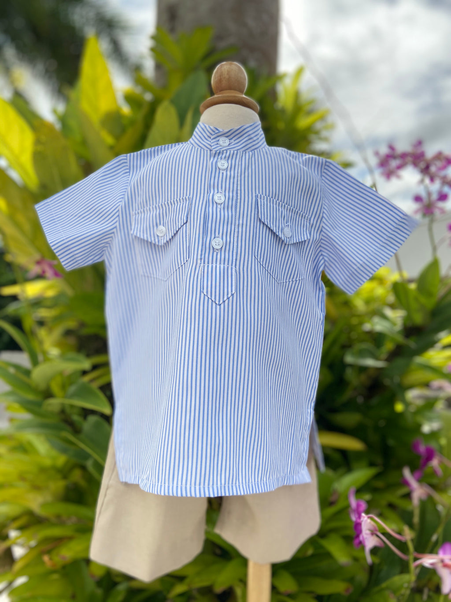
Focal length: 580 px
In this photo, of the beige shorts seen at x=182, y=524 and the button placket seen at x=222, y=262, the more distant one is the beige shorts.
Depth comparison of the blue and white striped shirt seen at x=219, y=298 and the surface at x=31, y=229: the farther is the surface at x=31, y=229.
Of the two, the surface at x=246, y=176 and the surface at x=248, y=510, the one nearest the camera is the surface at x=246, y=176.
The distance between the lens and the surface at x=273, y=411 is 583 millimetres.
